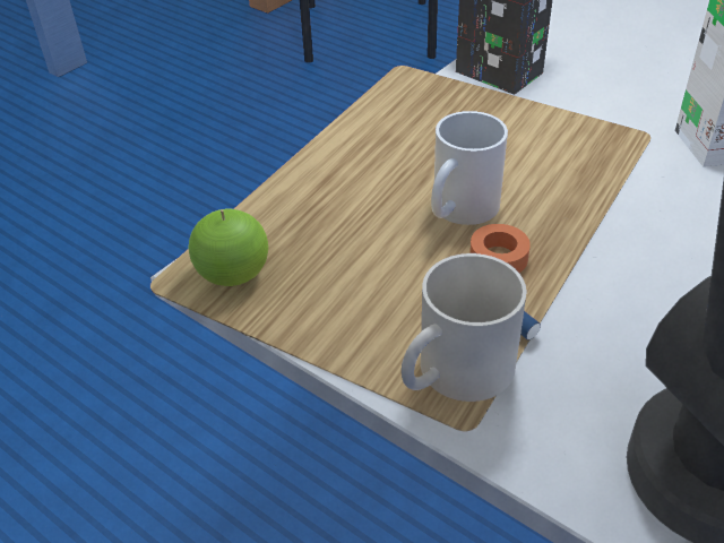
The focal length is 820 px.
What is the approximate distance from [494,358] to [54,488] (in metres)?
1.088

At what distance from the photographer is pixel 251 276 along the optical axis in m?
0.752

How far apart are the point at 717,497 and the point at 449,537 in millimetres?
857

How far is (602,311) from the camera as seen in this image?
73.5cm

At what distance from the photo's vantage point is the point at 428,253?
31.37 inches

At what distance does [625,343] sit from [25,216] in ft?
5.542

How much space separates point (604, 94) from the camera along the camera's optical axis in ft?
3.304

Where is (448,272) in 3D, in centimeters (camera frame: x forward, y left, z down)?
(66.6, -7.0, 0.0)

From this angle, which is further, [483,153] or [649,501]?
[483,153]

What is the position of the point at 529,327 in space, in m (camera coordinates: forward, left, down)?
(0.698, -0.143, 0.048)

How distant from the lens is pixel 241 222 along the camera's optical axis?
0.740 metres

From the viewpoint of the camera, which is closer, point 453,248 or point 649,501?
point 649,501

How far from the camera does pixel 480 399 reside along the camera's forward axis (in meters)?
0.663

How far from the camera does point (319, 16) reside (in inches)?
109.22

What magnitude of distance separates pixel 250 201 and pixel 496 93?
0.350m

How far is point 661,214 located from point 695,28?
1.420 feet

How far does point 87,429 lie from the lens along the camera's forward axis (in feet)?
5.073

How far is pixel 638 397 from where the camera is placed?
0.663 meters

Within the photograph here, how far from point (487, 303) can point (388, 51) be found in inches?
79.69

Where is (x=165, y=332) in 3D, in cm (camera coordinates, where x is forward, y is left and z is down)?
(172.3, 40.7, 12.6)
